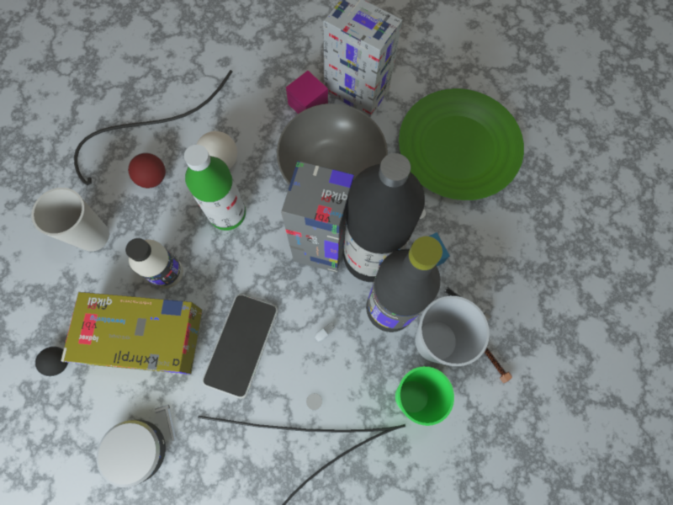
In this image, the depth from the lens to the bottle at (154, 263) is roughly sixty-eight centimetres.
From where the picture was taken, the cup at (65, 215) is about seventy-five centimetres away.
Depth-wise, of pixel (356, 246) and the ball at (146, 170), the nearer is pixel (356, 246).
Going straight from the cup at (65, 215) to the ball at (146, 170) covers fourteen centimetres.
